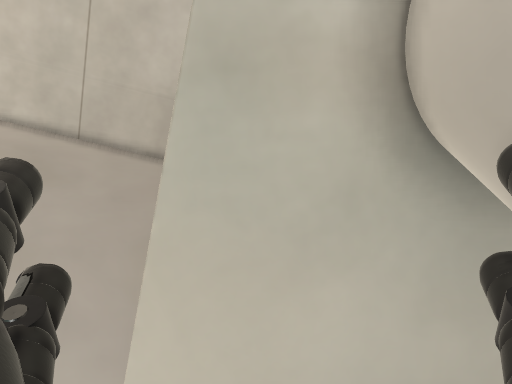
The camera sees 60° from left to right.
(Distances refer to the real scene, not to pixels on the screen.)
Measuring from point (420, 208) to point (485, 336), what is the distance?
5.19 inches

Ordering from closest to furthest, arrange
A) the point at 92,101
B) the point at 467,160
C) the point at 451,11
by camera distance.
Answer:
the point at 451,11 → the point at 467,160 → the point at 92,101

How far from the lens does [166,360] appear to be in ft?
1.200

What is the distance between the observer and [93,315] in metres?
0.681

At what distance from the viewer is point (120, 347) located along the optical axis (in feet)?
2.102

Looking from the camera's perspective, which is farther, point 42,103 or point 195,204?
point 42,103

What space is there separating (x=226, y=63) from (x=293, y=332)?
8.36 inches

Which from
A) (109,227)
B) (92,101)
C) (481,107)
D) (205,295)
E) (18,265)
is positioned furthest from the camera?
(92,101)

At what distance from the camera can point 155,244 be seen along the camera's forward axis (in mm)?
317

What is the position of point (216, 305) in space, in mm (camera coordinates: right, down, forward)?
(-30, 87, 340)

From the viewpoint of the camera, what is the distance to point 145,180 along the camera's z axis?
1118 millimetres

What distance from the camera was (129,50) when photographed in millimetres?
1130

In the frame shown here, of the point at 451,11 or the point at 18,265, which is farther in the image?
the point at 18,265

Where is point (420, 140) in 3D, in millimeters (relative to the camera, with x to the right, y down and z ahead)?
(104, -33, 279)

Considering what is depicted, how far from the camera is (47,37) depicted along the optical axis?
1121 millimetres

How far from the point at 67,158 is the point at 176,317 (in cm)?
89.3

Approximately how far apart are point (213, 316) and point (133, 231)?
0.603 metres

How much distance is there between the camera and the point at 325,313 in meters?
0.341

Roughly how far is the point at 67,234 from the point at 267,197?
0.661 meters

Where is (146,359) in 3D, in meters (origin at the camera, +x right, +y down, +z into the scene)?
(-0.091, 0.139, 0.366)

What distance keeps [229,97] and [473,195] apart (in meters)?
0.174

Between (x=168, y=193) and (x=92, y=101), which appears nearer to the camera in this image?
(x=168, y=193)

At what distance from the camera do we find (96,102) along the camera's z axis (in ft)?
3.906
